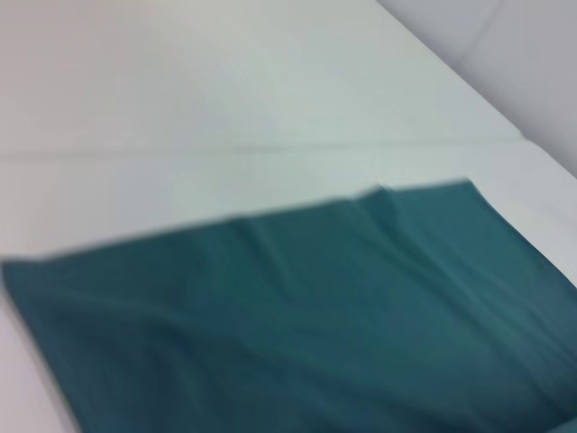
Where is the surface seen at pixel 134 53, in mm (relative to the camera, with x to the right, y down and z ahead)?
(-141, -159, 528)

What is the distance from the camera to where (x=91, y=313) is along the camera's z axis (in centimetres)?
30.5

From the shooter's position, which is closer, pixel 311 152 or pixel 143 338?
pixel 143 338

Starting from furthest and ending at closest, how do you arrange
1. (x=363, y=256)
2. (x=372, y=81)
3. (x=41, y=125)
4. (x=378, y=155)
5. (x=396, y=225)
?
(x=372, y=81) > (x=378, y=155) > (x=396, y=225) > (x=363, y=256) > (x=41, y=125)

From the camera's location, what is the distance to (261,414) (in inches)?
12.08

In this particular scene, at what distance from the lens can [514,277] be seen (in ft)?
1.760

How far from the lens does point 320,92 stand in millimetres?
662

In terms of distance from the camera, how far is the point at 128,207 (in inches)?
14.86

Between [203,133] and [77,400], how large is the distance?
0.903 ft

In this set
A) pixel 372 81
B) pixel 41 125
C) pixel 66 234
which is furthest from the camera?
pixel 372 81

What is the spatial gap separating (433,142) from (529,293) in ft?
0.842

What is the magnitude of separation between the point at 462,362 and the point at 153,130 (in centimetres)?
30.2

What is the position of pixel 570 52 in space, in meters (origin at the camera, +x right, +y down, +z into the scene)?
(0.453, -0.265, 0.873)

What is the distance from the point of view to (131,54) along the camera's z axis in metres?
0.524

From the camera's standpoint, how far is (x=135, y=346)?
0.299 meters

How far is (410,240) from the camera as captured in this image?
50.3 cm

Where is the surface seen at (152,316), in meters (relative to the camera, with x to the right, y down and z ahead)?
(-0.075, 0.056, 0.320)

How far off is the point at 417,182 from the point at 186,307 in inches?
13.90

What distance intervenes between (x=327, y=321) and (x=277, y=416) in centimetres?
8.9

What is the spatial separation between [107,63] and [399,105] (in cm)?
40.8

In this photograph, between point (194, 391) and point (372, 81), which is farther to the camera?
point (372, 81)

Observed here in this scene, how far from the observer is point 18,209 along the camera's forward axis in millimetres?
336

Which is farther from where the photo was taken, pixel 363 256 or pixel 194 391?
pixel 363 256
